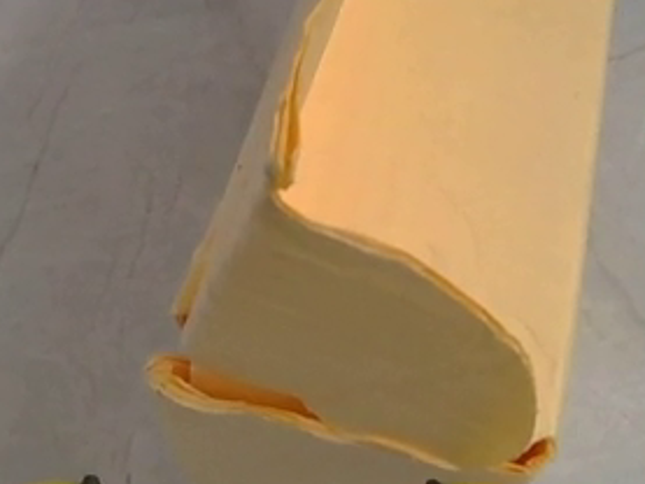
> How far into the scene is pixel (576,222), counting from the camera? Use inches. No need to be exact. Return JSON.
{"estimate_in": 4}
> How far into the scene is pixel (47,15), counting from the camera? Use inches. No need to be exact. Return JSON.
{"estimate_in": 10}
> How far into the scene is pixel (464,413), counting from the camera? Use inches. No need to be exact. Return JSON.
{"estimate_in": 4}
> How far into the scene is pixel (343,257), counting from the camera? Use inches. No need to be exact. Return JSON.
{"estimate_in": 4}
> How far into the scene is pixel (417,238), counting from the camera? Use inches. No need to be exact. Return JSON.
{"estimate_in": 4}
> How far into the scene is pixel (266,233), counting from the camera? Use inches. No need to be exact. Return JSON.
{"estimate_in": 4}
